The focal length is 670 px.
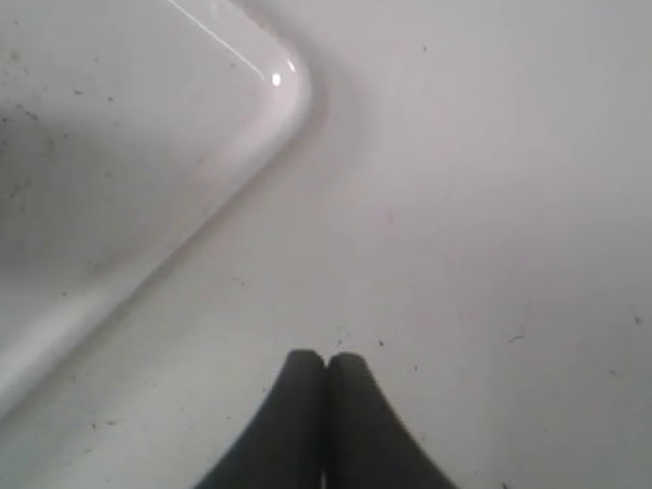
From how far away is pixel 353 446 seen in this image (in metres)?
0.09

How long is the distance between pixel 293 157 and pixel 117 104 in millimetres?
71

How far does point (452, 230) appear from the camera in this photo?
26.3 cm

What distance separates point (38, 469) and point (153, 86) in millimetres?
144

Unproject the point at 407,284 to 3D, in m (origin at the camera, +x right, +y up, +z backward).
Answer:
(0.031, -0.015, -0.254)

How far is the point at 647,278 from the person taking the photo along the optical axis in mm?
269

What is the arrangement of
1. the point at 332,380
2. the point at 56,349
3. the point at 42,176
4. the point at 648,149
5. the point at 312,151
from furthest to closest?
the point at 648,149, the point at 312,151, the point at 42,176, the point at 56,349, the point at 332,380

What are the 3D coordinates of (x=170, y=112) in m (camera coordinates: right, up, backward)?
(-0.061, 0.052, -0.262)

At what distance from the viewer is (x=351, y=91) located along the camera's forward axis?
27.8 cm

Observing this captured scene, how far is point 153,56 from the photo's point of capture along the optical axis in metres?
0.27

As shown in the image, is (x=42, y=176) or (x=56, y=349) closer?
(x=56, y=349)

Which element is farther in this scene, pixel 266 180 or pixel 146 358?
pixel 266 180

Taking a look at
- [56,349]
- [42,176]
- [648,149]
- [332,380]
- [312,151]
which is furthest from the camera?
[648,149]

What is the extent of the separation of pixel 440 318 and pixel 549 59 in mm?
132

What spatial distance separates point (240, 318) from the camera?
240 mm

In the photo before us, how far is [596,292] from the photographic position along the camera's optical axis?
0.865 ft

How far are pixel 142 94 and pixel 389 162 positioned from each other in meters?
0.10

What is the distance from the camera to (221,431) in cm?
22.7

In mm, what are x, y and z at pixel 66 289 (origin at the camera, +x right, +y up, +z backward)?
(-90, -15, -233)

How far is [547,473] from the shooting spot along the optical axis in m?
0.24

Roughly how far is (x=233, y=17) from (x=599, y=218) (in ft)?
0.56

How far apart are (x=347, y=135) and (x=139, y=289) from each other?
3.99 inches

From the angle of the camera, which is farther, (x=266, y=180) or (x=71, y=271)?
(x=266, y=180)
